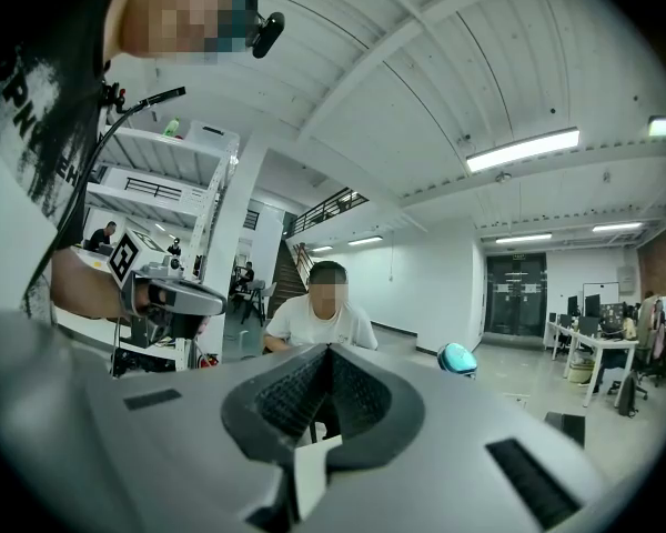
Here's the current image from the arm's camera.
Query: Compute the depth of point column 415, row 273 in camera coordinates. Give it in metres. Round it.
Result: 3.6 meters.
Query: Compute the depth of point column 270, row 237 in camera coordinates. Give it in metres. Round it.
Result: 3.7 meters.
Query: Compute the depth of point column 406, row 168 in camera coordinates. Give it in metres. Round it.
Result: 2.0 meters.
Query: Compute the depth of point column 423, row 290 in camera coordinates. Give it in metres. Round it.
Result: 3.4 meters.
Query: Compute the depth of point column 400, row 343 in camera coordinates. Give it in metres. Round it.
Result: 3.3 meters.
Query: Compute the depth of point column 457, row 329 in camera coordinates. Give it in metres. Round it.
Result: 2.7 meters.
